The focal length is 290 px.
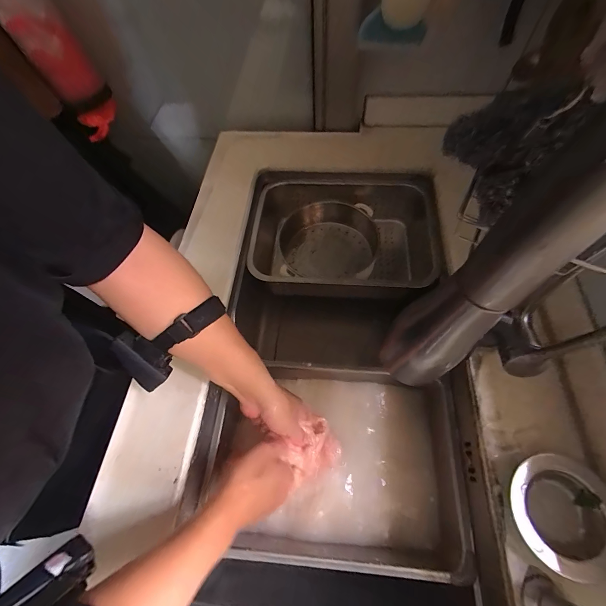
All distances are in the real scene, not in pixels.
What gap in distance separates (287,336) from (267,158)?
0.412 meters

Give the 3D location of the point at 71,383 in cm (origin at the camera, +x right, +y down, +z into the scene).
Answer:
(-22.1, 7.7, 28.4)

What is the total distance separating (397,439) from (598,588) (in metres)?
0.239

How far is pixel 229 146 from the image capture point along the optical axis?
2.130 ft

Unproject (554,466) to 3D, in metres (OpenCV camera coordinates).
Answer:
(0.282, 0.183, 0.324)

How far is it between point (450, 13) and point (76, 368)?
0.719m

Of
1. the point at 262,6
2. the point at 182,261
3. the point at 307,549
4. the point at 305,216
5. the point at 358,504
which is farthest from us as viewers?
the point at 262,6

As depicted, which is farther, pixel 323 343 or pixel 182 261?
pixel 323 343

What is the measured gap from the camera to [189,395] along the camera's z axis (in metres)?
0.400

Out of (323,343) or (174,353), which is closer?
(174,353)

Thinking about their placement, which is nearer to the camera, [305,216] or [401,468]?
[401,468]

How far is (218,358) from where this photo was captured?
1.102 feet

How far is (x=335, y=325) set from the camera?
708 millimetres

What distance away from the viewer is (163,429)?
386mm

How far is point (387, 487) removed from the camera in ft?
1.451

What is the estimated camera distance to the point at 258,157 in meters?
0.630

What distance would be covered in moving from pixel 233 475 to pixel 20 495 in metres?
0.181

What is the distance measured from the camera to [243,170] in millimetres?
627

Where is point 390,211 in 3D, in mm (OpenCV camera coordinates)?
(205, -213, 682)

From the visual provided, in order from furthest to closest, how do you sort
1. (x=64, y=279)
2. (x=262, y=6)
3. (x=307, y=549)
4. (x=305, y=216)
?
1. (x=262, y=6)
2. (x=305, y=216)
3. (x=307, y=549)
4. (x=64, y=279)

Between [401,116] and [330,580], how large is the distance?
2.879 ft

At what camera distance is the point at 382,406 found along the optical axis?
0.491 metres

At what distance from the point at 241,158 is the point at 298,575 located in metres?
0.756
